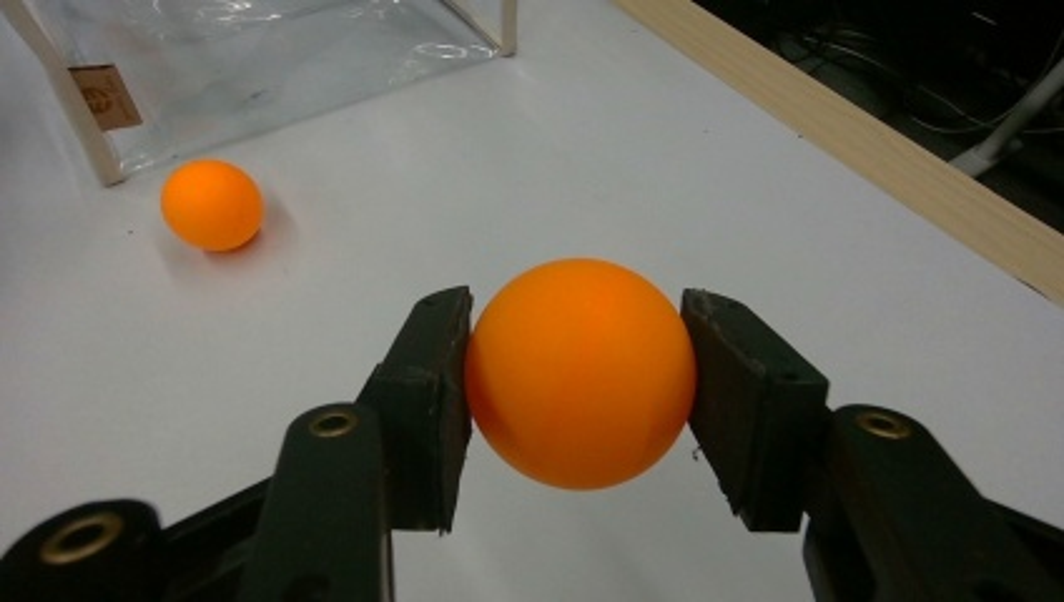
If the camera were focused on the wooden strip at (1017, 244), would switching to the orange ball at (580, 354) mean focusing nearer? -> Yes.
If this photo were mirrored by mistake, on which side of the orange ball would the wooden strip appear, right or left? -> Left.
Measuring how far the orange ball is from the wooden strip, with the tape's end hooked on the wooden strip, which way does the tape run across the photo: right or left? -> Left.
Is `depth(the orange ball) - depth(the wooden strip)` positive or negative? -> Negative.
